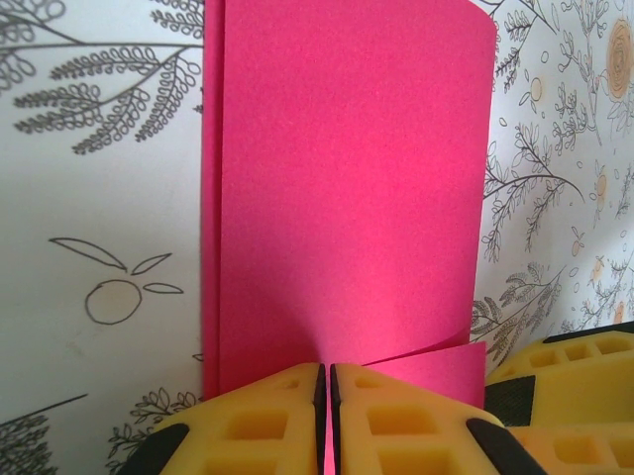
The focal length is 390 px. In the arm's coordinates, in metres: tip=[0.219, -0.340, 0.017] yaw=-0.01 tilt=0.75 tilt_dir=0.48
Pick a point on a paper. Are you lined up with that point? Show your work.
Paper: at (355, 124)
Going straight down, the gripper lands at: (320, 374)
Error right in the image: about 0.009 m
Error up in the image: about 0.061 m
Image right, in the arm's axes = (cos(yaw), sin(yaw)) = (cos(-0.01), sin(-0.01)) = (1.000, -0.010)
Image up, in the arm's axes = (-sin(yaw), cos(yaw)) = (0.010, 1.000)
Move = error right * image right + error up * image up = 0.009 * (1.000, -0.010) + 0.061 * (0.010, 1.000) = (0.010, 0.061) m
Target = tip + move = (0.219, -0.340) + (0.010, 0.061) = (0.229, -0.279) m
Length of the move = sqrt(0.010^2 + 0.061^2) = 0.062 m
Lined up (within 0.02 m)? 0.062 >= 0.02, so no
